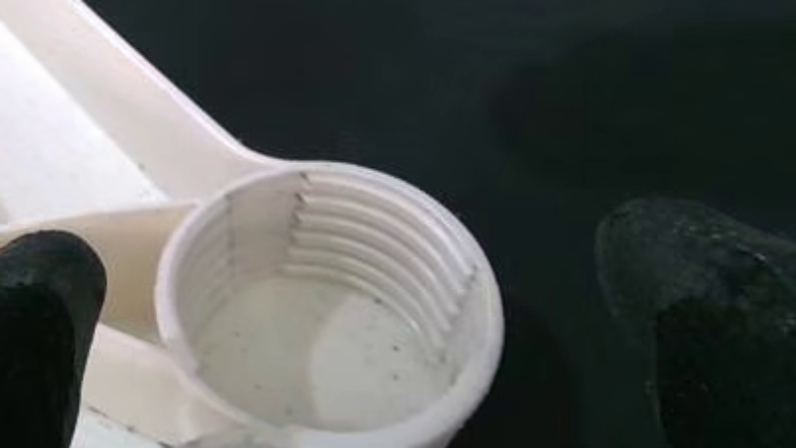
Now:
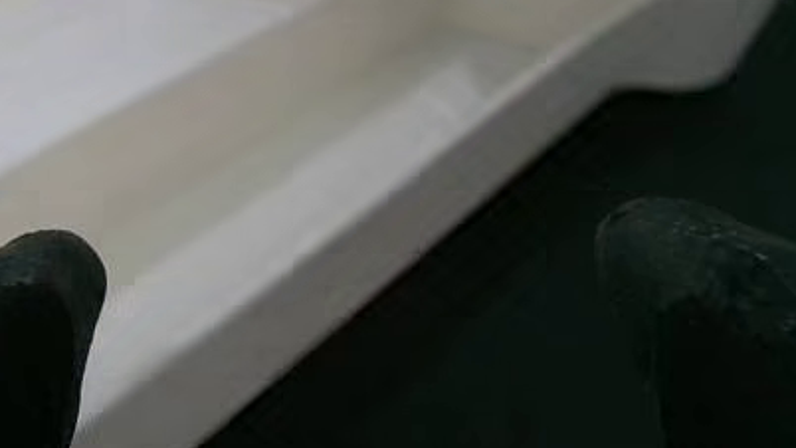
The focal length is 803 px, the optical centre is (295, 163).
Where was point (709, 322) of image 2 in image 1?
on the gripper
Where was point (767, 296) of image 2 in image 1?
on the gripper
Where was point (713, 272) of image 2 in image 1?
on the gripper
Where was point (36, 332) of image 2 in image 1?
on the gripper
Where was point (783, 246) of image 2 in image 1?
on the gripper
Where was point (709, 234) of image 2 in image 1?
on the gripper
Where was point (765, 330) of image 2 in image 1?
on the gripper
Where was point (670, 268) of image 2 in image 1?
on the gripper
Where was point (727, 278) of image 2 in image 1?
on the gripper
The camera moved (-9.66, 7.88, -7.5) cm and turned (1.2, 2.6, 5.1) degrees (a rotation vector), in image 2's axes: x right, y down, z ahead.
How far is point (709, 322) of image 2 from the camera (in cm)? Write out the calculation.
Same point in image 1: it moves with the camera, so can't triangulate
Depth ≈ 7.5 cm
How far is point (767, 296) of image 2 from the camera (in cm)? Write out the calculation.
Same point in image 1: it moves with the camera, so can't triangulate
Depth ≈ 7.1 cm
